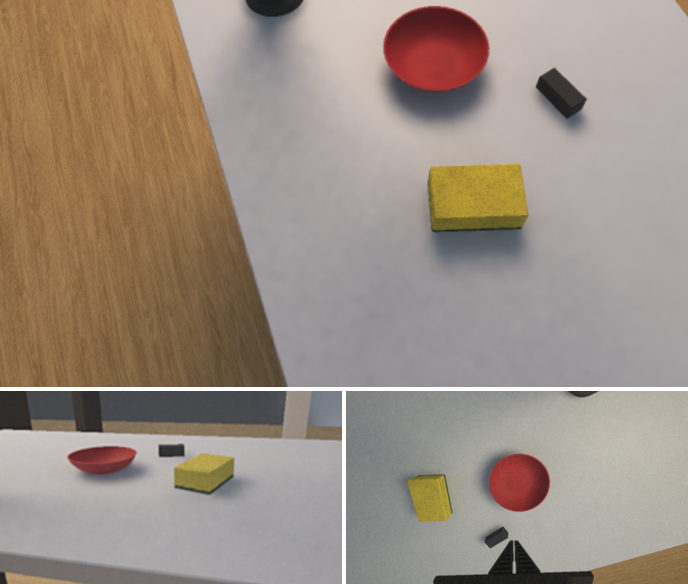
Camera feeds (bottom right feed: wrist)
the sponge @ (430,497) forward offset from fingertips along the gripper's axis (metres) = 0.185
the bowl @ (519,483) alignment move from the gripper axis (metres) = 0.016 right, 0.001 up
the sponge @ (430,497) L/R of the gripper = left
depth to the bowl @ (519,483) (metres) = 0.372
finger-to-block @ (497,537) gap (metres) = 0.246
